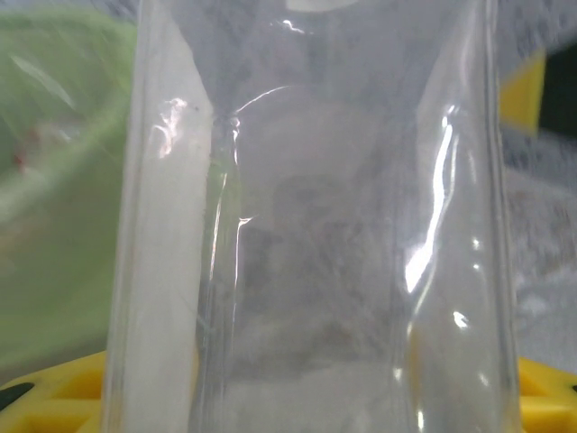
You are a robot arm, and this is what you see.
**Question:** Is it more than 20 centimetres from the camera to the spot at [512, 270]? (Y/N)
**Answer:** Y

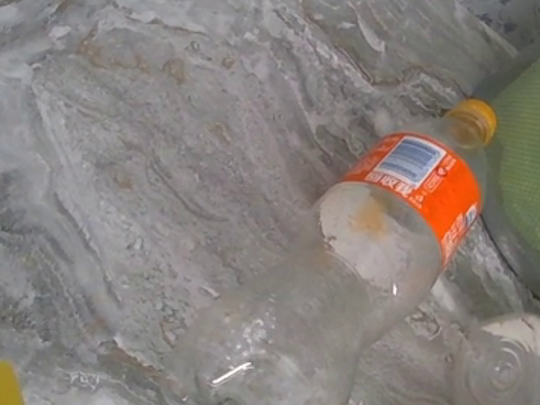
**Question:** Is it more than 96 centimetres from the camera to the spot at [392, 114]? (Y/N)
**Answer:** N

